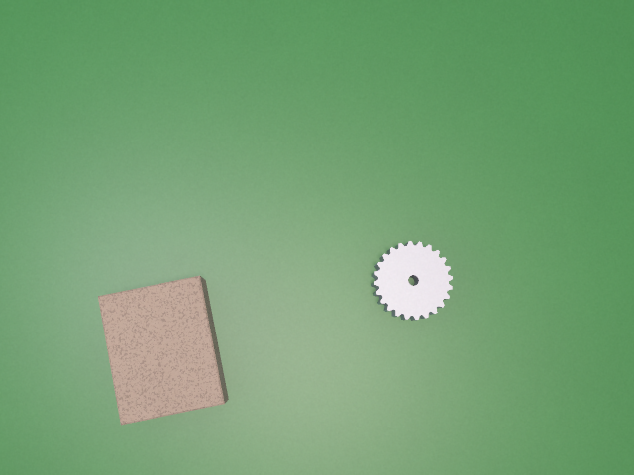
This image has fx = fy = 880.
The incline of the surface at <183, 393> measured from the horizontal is 0°.
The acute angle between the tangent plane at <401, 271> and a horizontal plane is 0°.
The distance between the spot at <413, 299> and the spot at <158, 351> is 14.4 cm.
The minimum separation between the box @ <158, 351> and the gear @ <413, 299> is 9.3 cm.
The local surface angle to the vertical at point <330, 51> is 90°.
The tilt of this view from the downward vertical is 7°.
